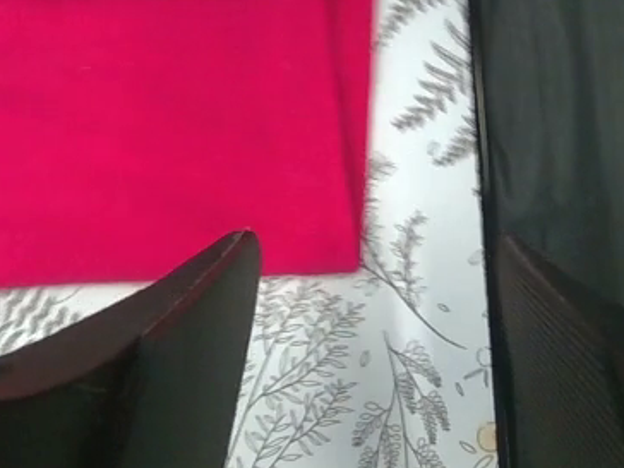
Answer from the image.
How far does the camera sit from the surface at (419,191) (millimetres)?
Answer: 242mm
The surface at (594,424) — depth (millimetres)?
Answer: 79mm
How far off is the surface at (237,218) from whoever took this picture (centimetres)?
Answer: 24.1cm
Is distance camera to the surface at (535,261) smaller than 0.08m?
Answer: no
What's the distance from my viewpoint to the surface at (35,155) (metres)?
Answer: 0.242m
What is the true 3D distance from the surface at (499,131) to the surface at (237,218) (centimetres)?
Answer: 10.0cm
